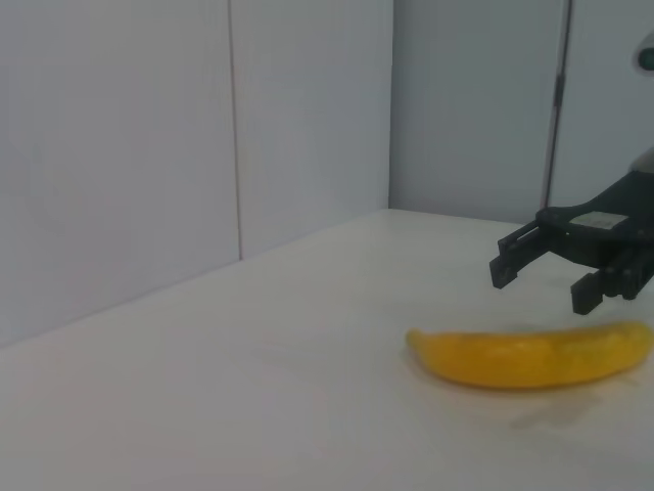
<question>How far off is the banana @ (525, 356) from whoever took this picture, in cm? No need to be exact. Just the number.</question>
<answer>42</answer>
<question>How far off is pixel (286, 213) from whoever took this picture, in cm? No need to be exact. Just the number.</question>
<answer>79</answer>
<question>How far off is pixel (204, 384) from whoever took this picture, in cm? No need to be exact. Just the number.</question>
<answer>44</answer>
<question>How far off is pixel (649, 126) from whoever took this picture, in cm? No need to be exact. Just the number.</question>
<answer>83</answer>
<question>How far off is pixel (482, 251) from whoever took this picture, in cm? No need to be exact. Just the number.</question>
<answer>76</answer>
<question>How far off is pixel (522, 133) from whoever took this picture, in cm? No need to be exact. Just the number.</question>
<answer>91</answer>
